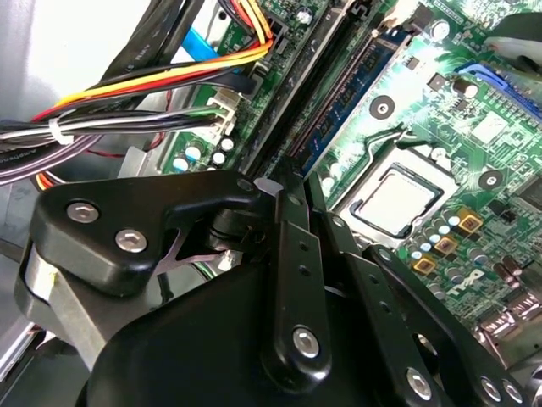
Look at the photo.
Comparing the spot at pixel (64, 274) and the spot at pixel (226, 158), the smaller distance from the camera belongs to the spot at pixel (64, 274).
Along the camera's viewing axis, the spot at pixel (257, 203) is 12 centimeters out.
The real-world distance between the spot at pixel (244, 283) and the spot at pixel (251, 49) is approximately 8 centimeters.
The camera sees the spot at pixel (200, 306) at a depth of 7 centimeters.
